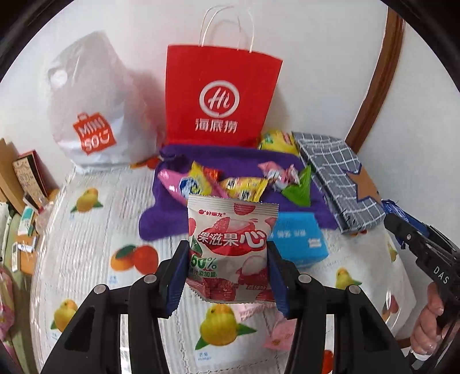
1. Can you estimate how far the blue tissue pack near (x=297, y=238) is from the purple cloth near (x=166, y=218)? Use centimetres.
20.2cm
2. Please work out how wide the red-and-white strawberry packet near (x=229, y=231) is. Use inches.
1.9in
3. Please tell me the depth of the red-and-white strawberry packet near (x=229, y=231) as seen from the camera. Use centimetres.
11.2cm
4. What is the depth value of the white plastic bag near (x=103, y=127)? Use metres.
0.269m
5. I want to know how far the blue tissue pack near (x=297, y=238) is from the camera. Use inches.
9.7in
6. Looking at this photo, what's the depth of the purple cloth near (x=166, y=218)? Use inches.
10.4in
